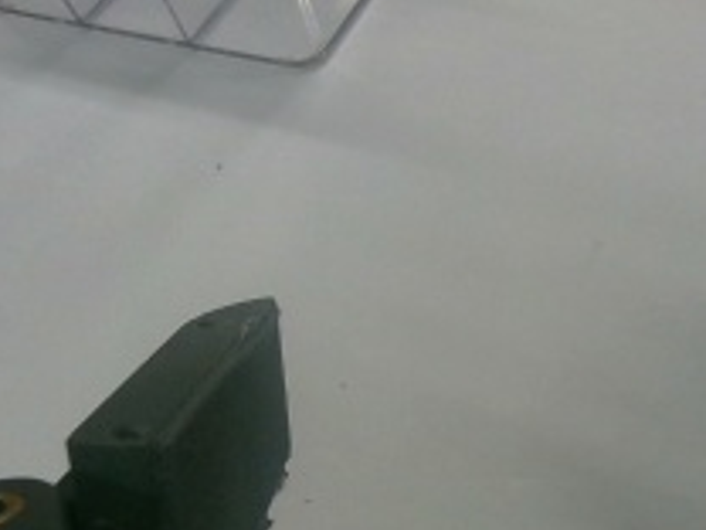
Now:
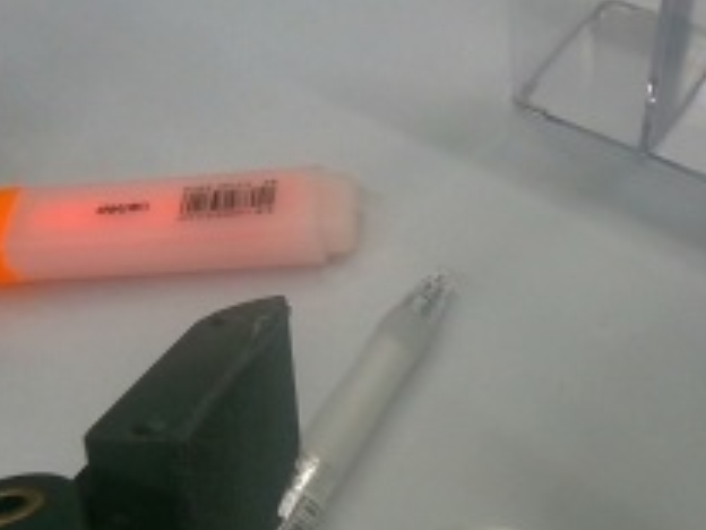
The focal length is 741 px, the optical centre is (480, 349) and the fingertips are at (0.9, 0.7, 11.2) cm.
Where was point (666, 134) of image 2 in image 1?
[106, 7]
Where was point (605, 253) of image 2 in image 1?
[40, 106]
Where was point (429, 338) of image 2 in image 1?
out of view
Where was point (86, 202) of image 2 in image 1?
out of view
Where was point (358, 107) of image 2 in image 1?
out of view
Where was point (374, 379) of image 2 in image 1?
out of view
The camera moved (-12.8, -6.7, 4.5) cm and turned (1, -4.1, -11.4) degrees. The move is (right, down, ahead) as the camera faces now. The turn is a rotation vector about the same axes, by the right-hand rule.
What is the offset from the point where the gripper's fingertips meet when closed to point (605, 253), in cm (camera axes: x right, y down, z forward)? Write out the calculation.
Match in image 1: (40, 106)
Lens distortion: small
Without the rotation = (40, 106) rotated by (-1, 4.1, 11.4) degrees = (163, 55)
Disparity in x = 163 - 605 = -442 px
Pixels from centre = 163 - 480 = -317 px
Depth = (focal length * move right - pixels from centre * move ahead) / disparity = (741 * (-12.8) - (-317) * 4.5) / (-442) = (-9484.8 - (-1426.5)) / (-442) = -8058.3 / (-442) = 18.2 cm
Right of the camera = (x - centre x) * depth / focal length = (605 - 480) * 18.2 / 741 = 3.1 cm
Down from the camera = (y - centre y) * depth / focal length = (253 - 349) * 18.2 / 741 = -2.4 cm
Offset = (right, down, depth) - fingertips = (3.1, -2.4, 18.2) - (0.9, 0.7, 11.2) = (2.2, -3.1, 7.0) cm
If I closed now, would that point be between the fingertips? no
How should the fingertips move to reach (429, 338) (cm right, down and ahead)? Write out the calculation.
Match in image 1: out of view, so can't triangulate
Depth: about 16.7 cm
Right of the camera = (x - centre x) * depth / focal length = (429 - 480) * 16.7 / 741 = -1.1 cm
Down from the camera = (y - centre y) * depth / focal length = (338 - 349) * 16.7 / 741 = -0.2 cm
Offset = (right, down, depth) - fingertips = (-1.1, -0.2, 16.7) - (0.9, 0.7, 11.2) = (-2.0, -0.9, 5.5) cm
If I closed now, would that point be between the fingertips? no
